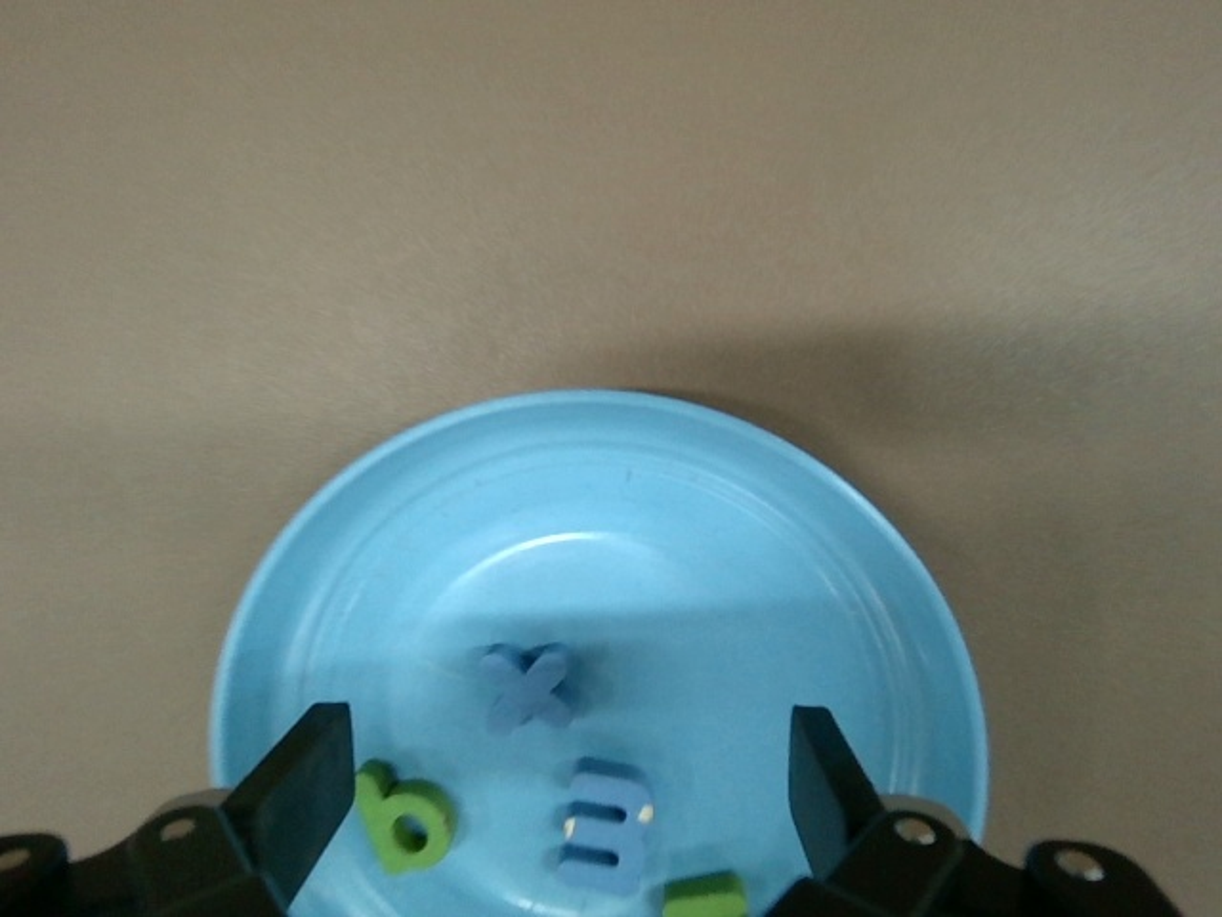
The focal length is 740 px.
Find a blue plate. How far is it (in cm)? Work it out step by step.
Location: (722, 587)
Edge pixels: (224, 654), (967, 654)
Size in the image = 967 - 224 = 743 px
Actual size ~ 18.7 cm
Distance from the camera = focal length * actual size / size in the image = 740 * 18.7 / 743 = 18.6 cm
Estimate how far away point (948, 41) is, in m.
0.188
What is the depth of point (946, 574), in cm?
20.4
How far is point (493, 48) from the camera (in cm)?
19.5
